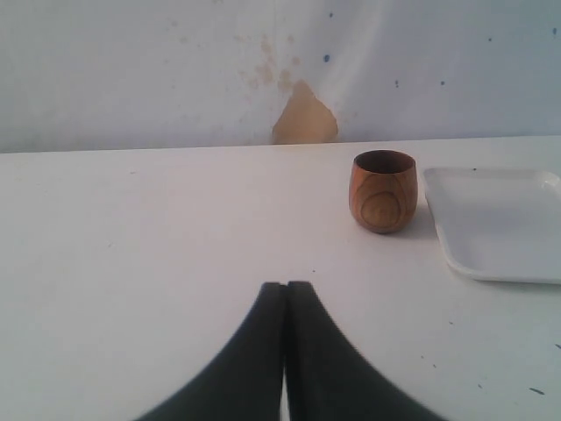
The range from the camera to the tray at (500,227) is 0.48 m.
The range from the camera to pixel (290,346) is 0.10 m.
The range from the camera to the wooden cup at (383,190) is 0.45 m.
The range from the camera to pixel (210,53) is 0.70 m.
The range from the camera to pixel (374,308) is 0.38 m.
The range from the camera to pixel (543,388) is 0.30 m.
